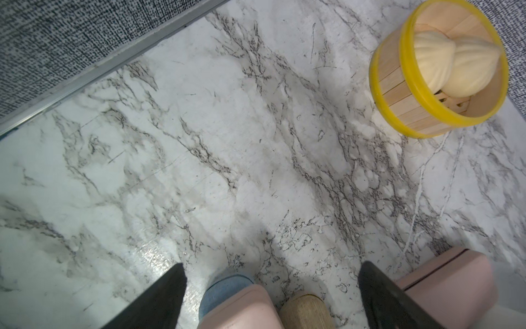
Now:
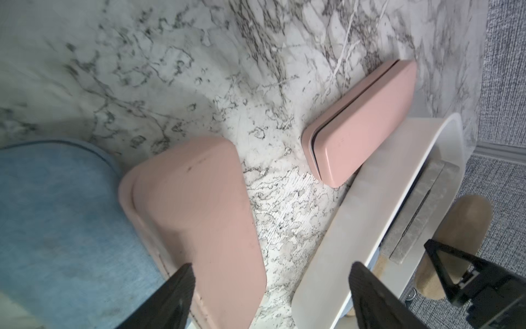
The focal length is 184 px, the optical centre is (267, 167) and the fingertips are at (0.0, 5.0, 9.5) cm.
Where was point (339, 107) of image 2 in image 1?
[413, 279]
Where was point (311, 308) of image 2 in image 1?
out of view
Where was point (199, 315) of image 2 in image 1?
out of view
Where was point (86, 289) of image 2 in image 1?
out of view
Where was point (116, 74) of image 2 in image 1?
[278, 244]
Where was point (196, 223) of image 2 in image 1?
out of view
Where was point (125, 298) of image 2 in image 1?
out of view
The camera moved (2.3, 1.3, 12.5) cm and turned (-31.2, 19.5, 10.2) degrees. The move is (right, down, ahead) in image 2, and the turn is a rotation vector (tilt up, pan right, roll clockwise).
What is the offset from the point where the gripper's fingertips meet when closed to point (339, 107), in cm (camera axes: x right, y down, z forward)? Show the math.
In image 1: (413, 279)
Lens distortion: small, but non-square pixels can throw off triangulation
Estimated depth ≈ 19.0 cm
Right of the camera ≈ 7.3 cm
Down from the camera ≈ -5.8 cm
Offset = (right, down, depth) - fingertips = (7.3, -5.8, 19.0) - (0.0, 5.0, 9.5) = (7.3, -10.8, 9.5) cm
Between the fingers? no
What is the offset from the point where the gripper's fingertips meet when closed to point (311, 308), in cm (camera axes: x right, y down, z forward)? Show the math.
In image 1: out of view, so can't triangulate
Estimated depth ≈ 23.4 cm
Right of the camera ≈ 5.5 cm
Down from the camera ≈ 16.8 cm
Offset = (right, down, depth) - fingertips = (5.5, 16.8, 23.4) - (0.0, 5.0, 9.5) = (5.5, 11.8, 13.9) cm
Between the fingers? no
